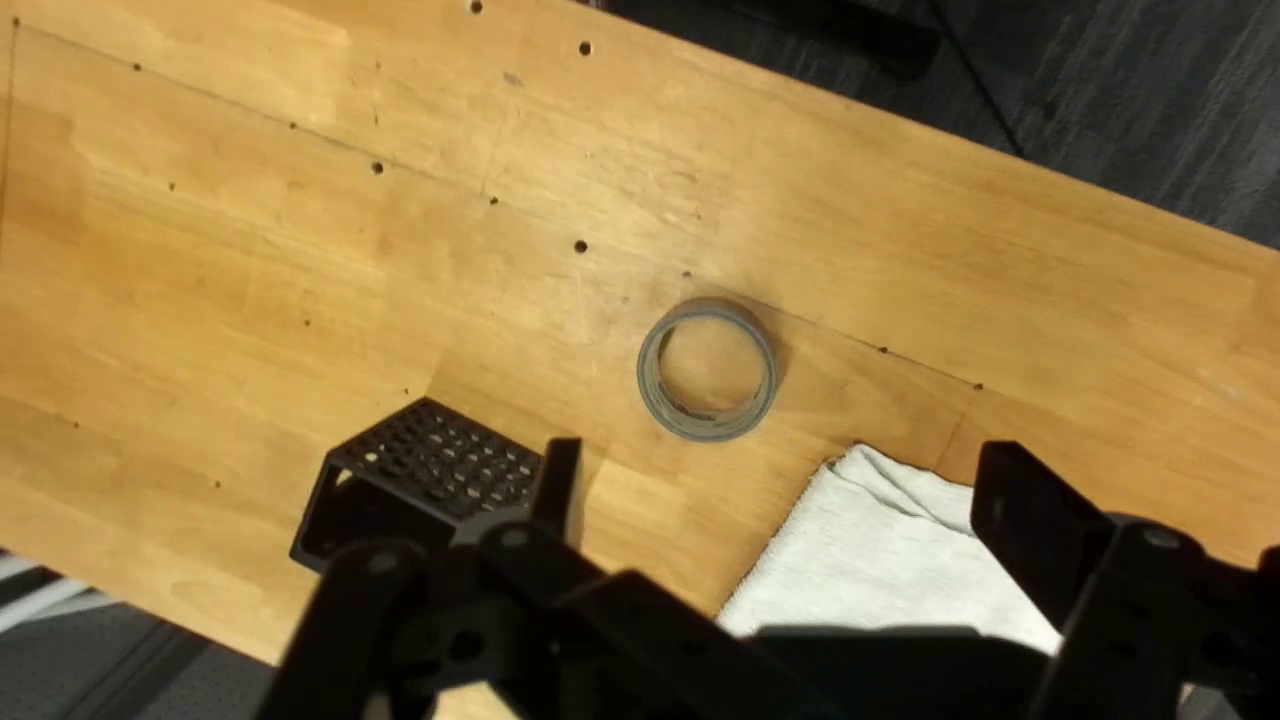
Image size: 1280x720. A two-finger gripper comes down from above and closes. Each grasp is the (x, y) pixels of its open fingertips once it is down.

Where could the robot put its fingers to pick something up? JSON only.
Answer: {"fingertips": [[631, 340], [675, 354]]}

